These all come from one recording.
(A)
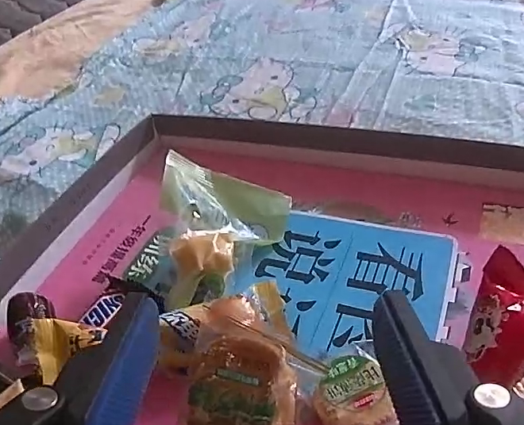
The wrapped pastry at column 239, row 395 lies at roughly 171 mm from the camera.
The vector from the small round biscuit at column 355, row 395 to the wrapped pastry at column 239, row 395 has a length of 44 mm.
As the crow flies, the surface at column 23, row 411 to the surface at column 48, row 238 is 234 mm.
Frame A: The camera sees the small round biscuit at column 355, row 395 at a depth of 174 mm.
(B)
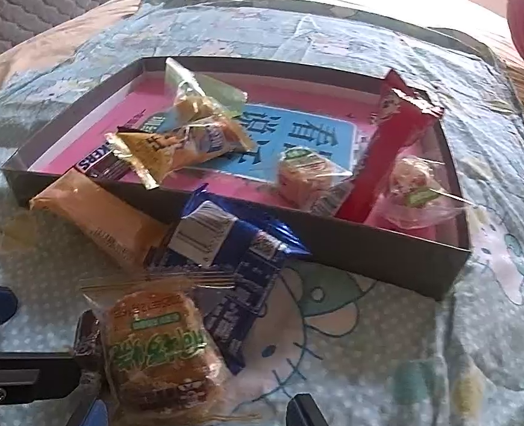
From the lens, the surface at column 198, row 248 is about 159 mm away.
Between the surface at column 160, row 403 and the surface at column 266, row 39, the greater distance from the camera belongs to the surface at column 266, row 39.
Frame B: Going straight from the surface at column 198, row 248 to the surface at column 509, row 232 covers 242 mm.
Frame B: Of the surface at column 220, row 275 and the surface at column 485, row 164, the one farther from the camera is the surface at column 485, row 164.
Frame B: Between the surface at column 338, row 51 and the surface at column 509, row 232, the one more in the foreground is the surface at column 509, row 232.
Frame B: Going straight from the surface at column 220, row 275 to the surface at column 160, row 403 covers 60 mm.
